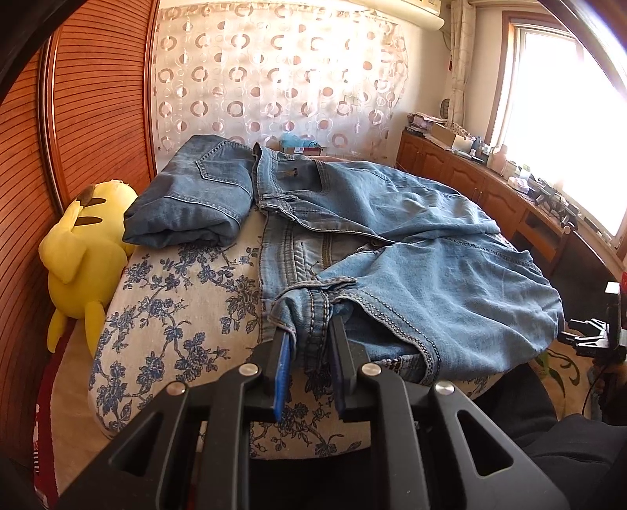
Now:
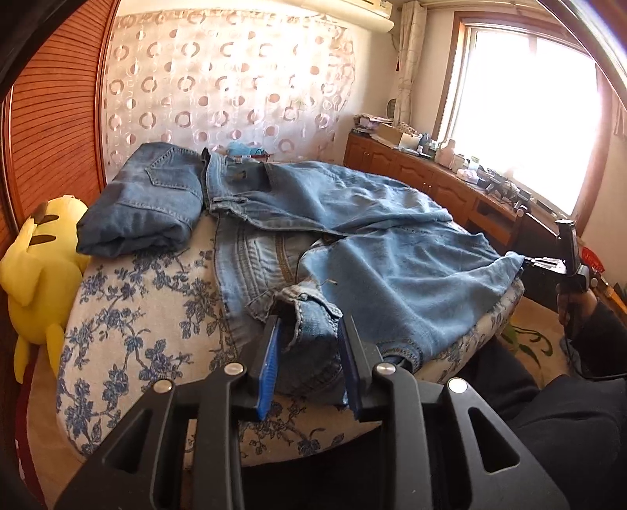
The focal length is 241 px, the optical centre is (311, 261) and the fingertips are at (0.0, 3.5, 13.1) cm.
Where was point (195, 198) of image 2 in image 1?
[245, 194]
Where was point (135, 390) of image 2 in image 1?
[169, 378]
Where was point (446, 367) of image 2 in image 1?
[471, 388]
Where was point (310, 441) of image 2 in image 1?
[328, 444]
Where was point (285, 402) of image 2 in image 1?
[312, 405]
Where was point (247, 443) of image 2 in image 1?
[269, 439]
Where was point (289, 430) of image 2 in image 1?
[311, 432]
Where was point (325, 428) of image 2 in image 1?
[344, 434]
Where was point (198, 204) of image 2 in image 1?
[247, 200]
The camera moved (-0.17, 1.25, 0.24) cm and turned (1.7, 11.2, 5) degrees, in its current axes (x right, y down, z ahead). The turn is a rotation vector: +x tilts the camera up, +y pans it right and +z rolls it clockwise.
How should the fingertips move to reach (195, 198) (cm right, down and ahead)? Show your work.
Match in image 1: (245, 194)
Lens distortion: too large to triangulate
Estimated depth: about 29.5 cm
Right of the camera: about -15.9 cm
Down from the camera: about -8.6 cm
Offset = (right, down, depth) - fingertips = (-15.9, -8.6, 29.5) - (0.0, 3.5, 13.1) = (-15.9, -12.1, 16.4) cm
Between the fingers? no
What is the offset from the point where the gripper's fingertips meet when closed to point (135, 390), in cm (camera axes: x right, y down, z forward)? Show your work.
Match in image 1: (169, 378)
Lens distortion: too large to triangulate
Estimated depth: about 11.9 cm
Right of the camera: about -12.6 cm
Down from the camera: about 9.3 cm
Offset = (right, down, depth) - fingertips = (-12.6, 9.3, 11.9) - (0.0, 3.5, 13.1) = (-12.6, 5.8, -1.2) cm
Between the fingers? no
